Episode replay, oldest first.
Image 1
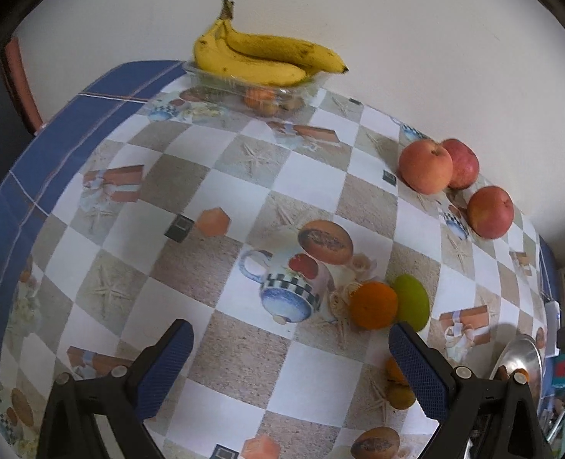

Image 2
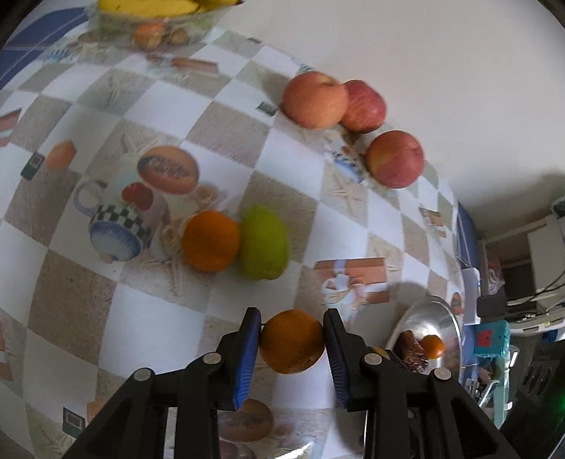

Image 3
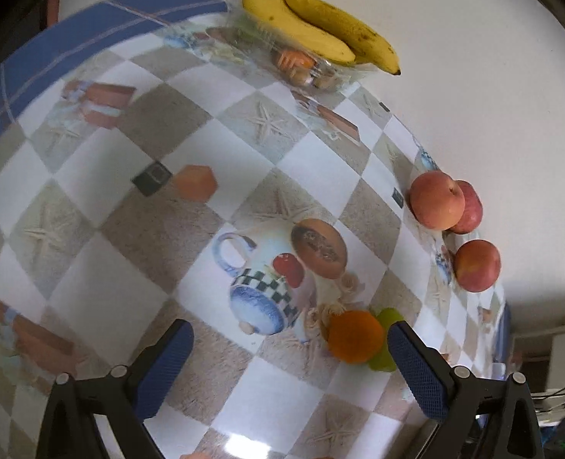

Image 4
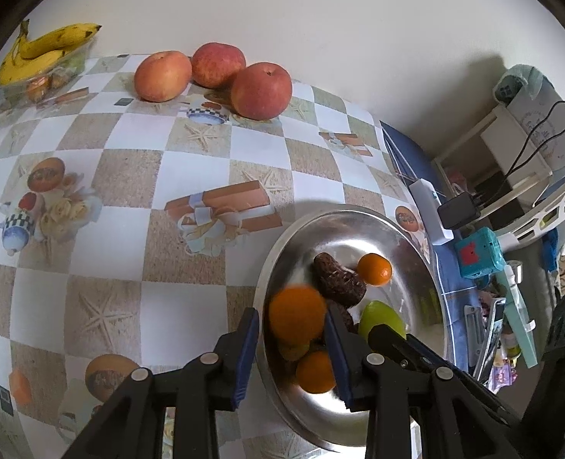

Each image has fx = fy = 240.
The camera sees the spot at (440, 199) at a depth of 438 mm.
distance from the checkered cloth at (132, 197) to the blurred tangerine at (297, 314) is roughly 164 mm
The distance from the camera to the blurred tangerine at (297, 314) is 141 mm.
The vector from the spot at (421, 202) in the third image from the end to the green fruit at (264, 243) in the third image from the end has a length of 321 mm.
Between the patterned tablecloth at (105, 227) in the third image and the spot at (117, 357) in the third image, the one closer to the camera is the spot at (117, 357) in the third image.
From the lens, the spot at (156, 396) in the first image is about 60 mm away.
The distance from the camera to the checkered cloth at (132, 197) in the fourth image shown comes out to 171 mm.
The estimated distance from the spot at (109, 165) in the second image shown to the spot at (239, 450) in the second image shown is 243 mm.
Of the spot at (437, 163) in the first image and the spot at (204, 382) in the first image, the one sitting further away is the spot at (437, 163) in the first image.
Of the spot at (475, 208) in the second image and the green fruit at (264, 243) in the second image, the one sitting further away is the spot at (475, 208) in the second image.
